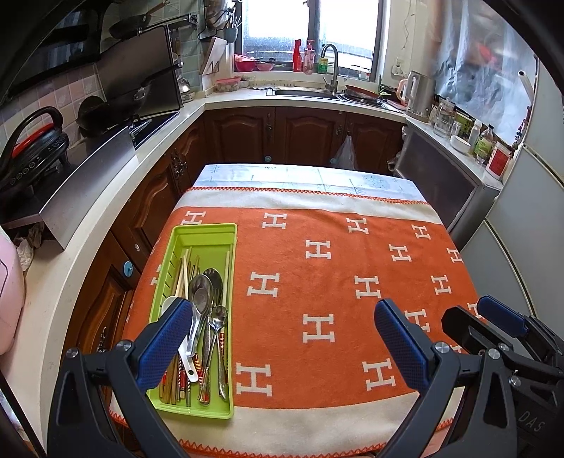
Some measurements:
Query: Can you tell how far the spot at (322, 97) is from the camera?
A. 149.6 centimeters B. 101.7 centimeters
Result: B
Query: Say the depth of the spot at (149, 208).
A. 244.5 centimeters B. 52.9 centimeters C. 113.7 centimeters
Result: B
Query: Report the point-to-point distance between the spot at (117, 335) and the spot at (322, 97).
A. 30.4 centimeters B. 82.3 centimeters C. 135.5 centimeters D. 50.0 centimeters
Result: C
Query: Is the spot at (117, 335) less than 66 centimeters from the camera?
A. No B. Yes
Result: B
Query: camera to the spot at (142, 222) distance pls
A. 49.6 centimeters B. 197.9 centimeters C. 99.1 centimeters D. 24.8 centimeters
Result: A
Query: how far is it the spot at (149, 208) to the spot at (131, 98)
A. 19.9 centimeters B. 41.8 centimeters
Result: B
